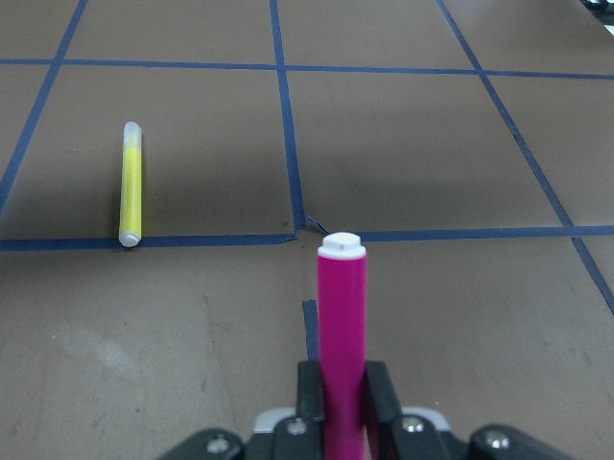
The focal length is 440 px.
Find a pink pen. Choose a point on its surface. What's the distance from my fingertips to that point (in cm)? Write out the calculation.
Where the fingertips would meet: at (342, 394), depth ≈ 16.0 cm
Pink pen: at (342, 256), depth ≈ 13.8 cm
Ahead = object depth − fingertip depth = 13.8 − 16.0 = -2.2 cm
Right of the fingertips ≈ -0.2 cm
Down from the fingertips ≈ -5.1 cm
Total distance = √(ahead² + right² + down²) = √((-2.2)² + (-0.2)² + (-5.1)²) = 5.6 cm
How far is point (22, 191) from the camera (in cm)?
36.0
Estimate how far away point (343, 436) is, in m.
0.146
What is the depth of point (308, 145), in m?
0.427
